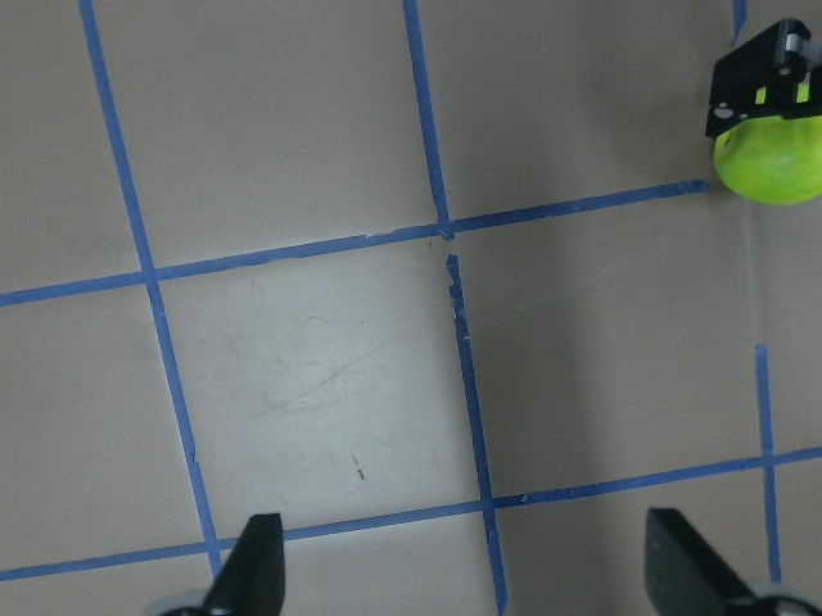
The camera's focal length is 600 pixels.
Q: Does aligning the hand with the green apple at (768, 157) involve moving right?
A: yes
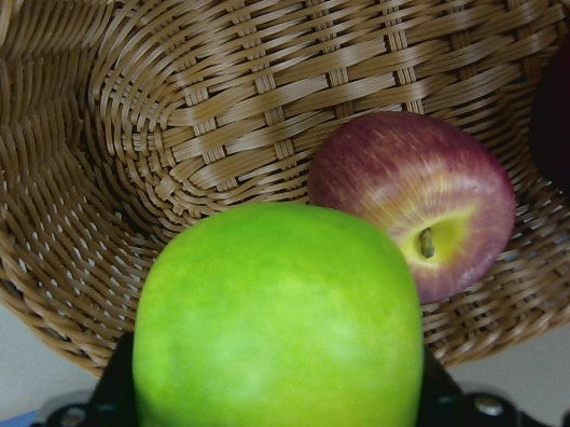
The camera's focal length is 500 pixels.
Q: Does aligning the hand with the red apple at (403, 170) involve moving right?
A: yes
